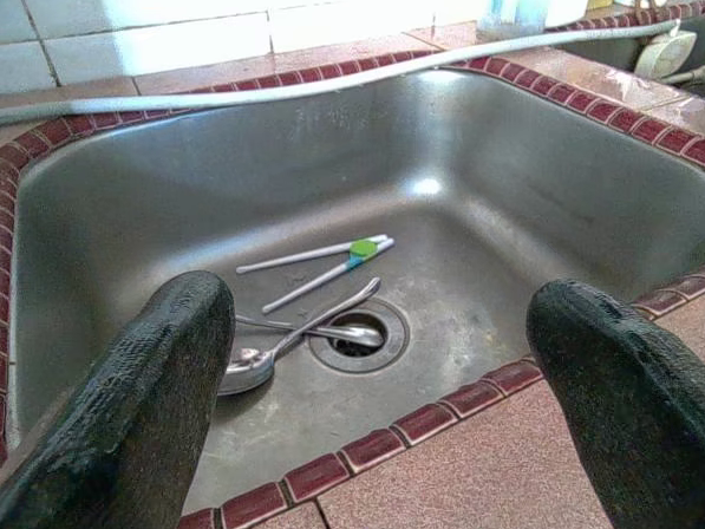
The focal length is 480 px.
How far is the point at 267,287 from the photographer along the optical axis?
0.427 meters

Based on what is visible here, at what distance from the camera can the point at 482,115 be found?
0.447m

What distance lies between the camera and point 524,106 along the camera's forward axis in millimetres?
410

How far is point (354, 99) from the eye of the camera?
1.409 ft

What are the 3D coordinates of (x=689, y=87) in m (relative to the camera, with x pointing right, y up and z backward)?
(0.451, 0.236, -0.637)

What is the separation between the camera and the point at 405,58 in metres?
0.446

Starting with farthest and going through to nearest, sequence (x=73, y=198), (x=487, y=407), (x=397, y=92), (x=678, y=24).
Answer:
1. (x=678, y=24)
2. (x=397, y=92)
3. (x=73, y=198)
4. (x=487, y=407)

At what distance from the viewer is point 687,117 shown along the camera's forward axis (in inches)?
13.19

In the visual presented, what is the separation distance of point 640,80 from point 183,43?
1.284 feet

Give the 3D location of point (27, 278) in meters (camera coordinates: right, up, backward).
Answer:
(-0.168, -0.007, -0.244)

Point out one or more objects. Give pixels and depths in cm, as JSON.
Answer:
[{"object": "utensil", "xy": [363, 249], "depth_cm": 45.9}]

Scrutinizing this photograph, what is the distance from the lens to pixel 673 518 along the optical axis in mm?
65

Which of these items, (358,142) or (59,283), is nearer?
(59,283)

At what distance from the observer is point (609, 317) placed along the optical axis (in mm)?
78

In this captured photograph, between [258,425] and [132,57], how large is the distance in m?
0.324

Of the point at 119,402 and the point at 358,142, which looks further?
the point at 358,142

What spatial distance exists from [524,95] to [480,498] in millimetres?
363

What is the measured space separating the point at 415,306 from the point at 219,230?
0.627 feet
